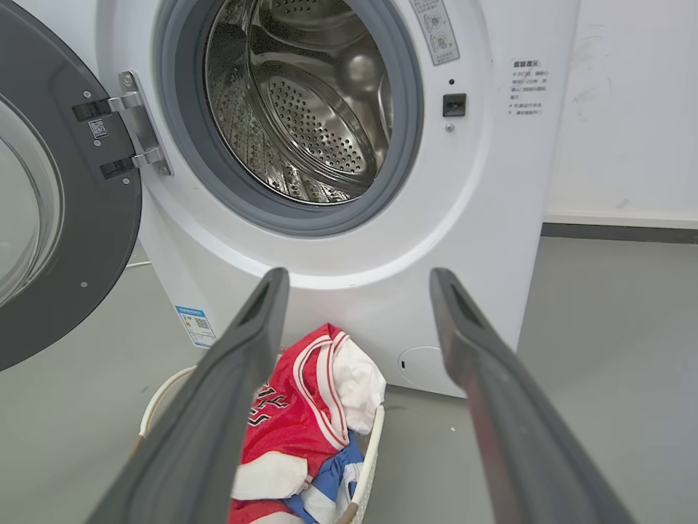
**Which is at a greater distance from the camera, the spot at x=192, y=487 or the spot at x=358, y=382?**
spot at x=358, y=382

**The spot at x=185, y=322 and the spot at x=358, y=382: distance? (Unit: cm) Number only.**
40

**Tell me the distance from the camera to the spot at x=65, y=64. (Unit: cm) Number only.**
40

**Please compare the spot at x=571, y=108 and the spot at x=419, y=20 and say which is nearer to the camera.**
spot at x=419, y=20

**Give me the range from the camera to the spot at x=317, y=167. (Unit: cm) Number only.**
84

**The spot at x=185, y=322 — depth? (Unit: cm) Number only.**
72

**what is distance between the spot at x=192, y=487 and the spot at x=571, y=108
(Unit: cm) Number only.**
100

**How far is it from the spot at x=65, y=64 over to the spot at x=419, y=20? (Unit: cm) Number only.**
40

